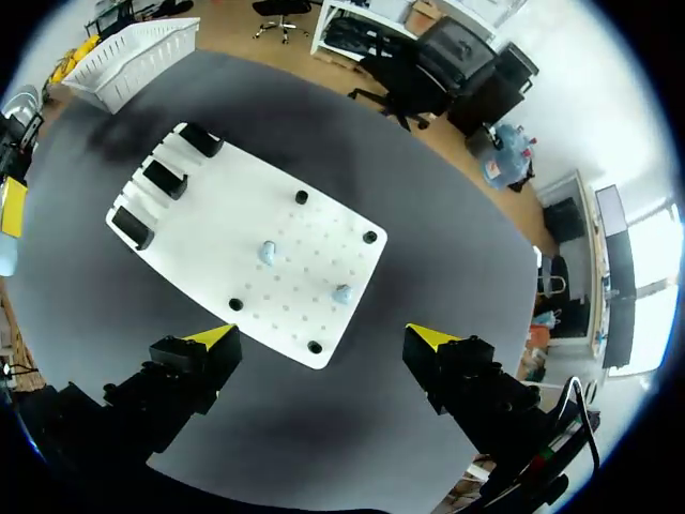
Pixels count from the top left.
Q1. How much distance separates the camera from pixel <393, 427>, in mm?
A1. 199 mm.

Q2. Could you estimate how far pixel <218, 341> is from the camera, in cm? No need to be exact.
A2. 8 cm.

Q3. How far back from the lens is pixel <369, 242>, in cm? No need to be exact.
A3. 23 cm.

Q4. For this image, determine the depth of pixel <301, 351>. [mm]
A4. 194 mm.

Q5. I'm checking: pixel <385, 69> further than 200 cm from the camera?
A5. No.

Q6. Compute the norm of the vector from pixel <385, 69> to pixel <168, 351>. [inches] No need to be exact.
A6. 54 in.

